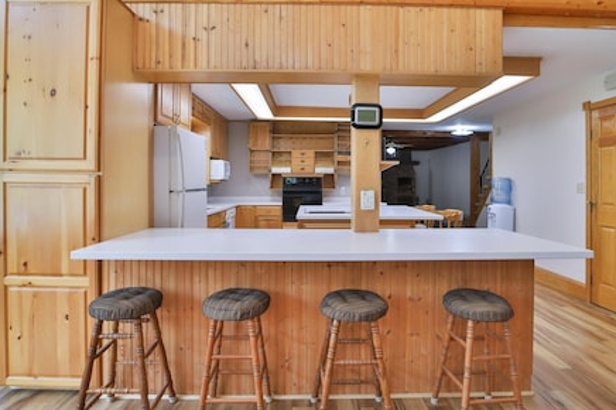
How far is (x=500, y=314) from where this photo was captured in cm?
180

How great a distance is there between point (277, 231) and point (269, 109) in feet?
9.58

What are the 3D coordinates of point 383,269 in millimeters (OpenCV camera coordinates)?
(466, 382, 2162)

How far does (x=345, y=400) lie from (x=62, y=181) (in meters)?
2.12

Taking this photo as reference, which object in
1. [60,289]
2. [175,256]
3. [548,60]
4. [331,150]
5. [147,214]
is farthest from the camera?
[331,150]

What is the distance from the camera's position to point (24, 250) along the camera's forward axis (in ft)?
6.94

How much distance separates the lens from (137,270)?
2.18 meters

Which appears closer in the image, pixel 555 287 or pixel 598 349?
pixel 598 349

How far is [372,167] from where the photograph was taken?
2.47 meters

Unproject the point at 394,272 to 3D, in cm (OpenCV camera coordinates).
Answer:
(54, 40, 217)

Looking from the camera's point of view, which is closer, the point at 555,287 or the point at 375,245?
the point at 375,245

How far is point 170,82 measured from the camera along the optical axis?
262cm

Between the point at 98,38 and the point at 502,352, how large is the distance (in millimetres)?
3100

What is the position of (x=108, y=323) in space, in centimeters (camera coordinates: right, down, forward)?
(-121, 70, 220)

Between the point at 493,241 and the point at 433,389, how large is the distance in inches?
38.8

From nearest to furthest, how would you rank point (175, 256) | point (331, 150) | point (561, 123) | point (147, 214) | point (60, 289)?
point (175, 256)
point (60, 289)
point (147, 214)
point (561, 123)
point (331, 150)

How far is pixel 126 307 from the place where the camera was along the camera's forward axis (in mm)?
1822

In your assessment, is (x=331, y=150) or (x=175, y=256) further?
(x=331, y=150)

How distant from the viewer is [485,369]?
2185mm

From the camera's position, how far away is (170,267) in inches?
85.7

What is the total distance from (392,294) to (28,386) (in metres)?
2.26

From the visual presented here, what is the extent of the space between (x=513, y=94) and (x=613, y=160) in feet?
4.34

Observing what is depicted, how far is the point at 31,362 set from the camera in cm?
219
